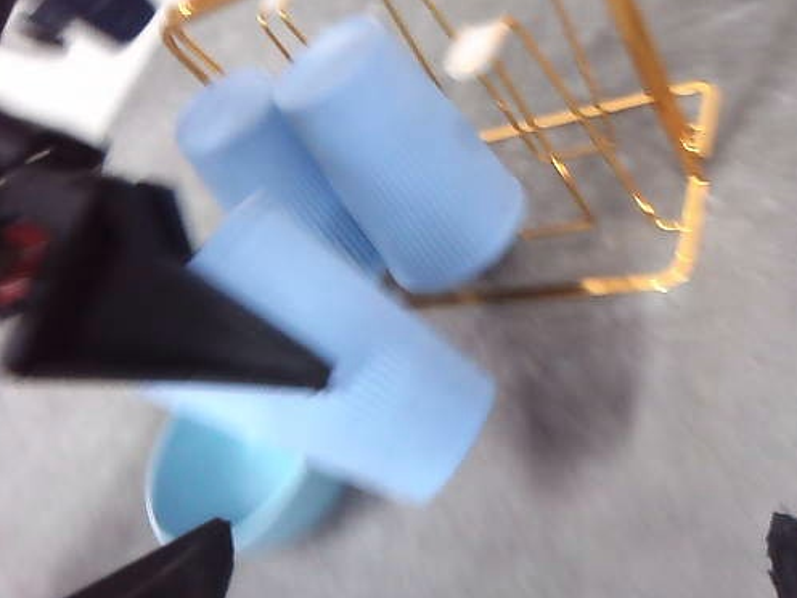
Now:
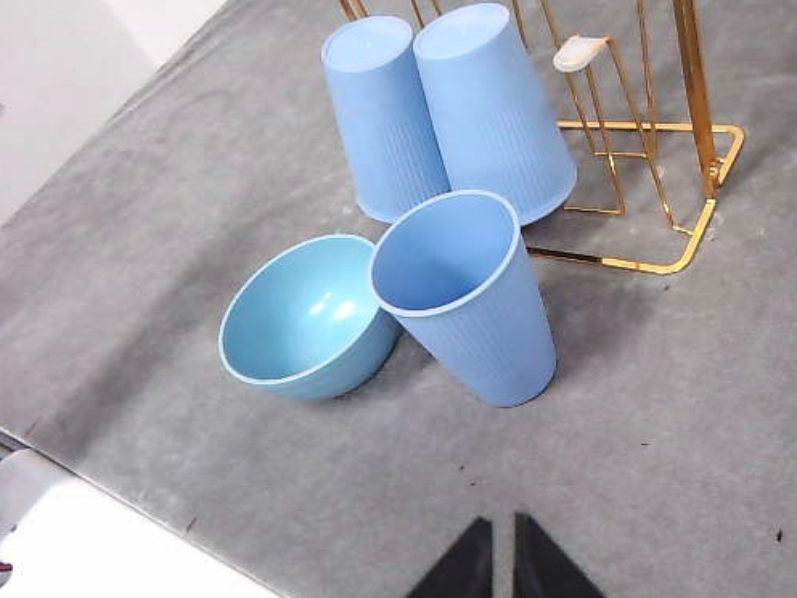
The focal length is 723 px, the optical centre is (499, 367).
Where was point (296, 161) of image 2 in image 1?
hidden
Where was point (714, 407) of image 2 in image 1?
[772, 450]
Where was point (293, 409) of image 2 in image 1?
[263, 554]
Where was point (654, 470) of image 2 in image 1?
[716, 554]
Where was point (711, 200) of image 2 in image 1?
[697, 180]
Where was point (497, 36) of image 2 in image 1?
[371, 56]
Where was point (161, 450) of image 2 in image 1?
out of view
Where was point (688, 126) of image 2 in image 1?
[643, 98]
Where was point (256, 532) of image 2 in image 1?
out of view
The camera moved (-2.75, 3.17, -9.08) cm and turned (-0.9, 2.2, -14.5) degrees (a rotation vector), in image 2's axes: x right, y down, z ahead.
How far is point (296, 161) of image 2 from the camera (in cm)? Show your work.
Same point in image 1: hidden, so can't triangulate
Estimated depth ~ 67.0 cm
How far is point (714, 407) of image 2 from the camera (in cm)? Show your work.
Same point in image 1: (772, 450)
Lens distortion: small
With the camera's turn undone = (772, 450) rotated by (0.9, -2.2, 14.5) degrees = (713, 499)
Disparity in y = 499 - 407 = 92 px
Pixels from centre = 499 - 367 = 132 px
Depth = (focal length * move down - pixels from centre * move ahead) / disparity = (723 * 3.17 - 132 * (-9.08)) / 92 = (2291.91 - (-1198.56)) / 92 = 3490.47 / 92 = 37.9 cm
